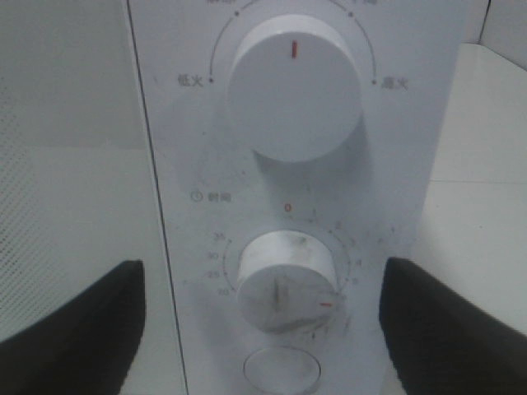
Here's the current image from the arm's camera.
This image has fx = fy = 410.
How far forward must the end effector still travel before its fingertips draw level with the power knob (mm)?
About 7 mm

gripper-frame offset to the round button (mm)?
Right by 9 mm; down by 78 mm; forward by 46 mm

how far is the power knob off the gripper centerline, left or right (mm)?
Right by 8 mm

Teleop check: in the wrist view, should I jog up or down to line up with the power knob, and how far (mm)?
Up by 54 mm

